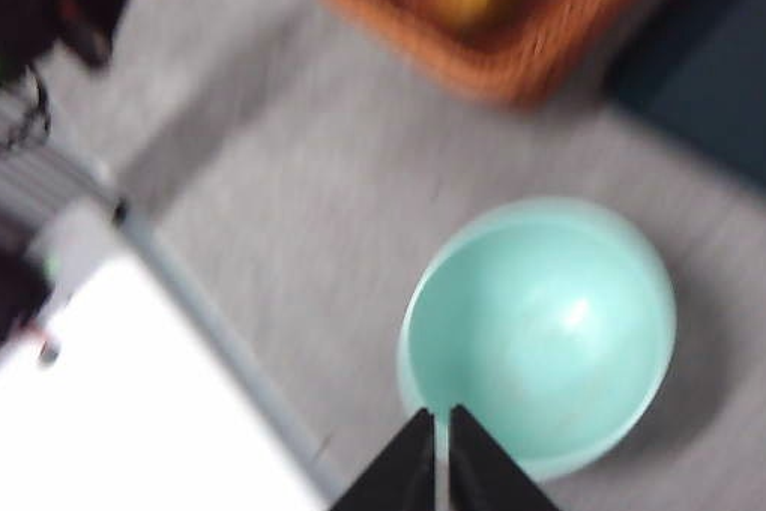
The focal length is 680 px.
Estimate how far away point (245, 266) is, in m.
0.439
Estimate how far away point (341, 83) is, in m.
0.478
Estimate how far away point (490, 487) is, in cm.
9.0
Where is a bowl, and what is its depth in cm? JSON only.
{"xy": [541, 317], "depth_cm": 35.2}
